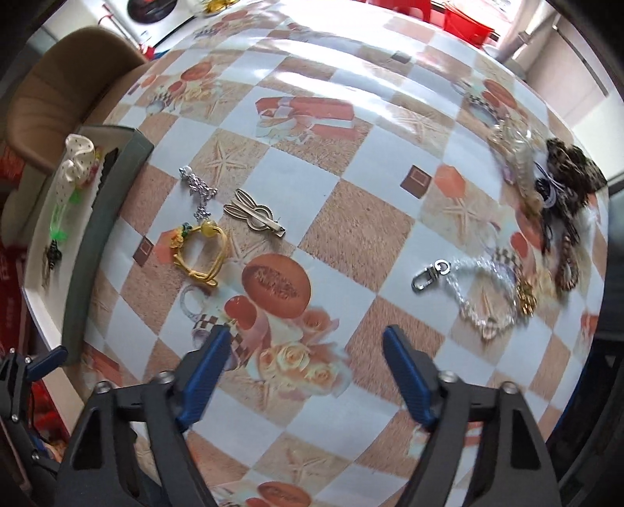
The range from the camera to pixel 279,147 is 18 centimeters.
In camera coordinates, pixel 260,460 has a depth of 16 centimeters.
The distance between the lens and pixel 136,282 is 19 centimeters.
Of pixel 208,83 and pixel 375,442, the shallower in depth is pixel 375,442.
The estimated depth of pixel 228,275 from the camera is 18 centimeters.
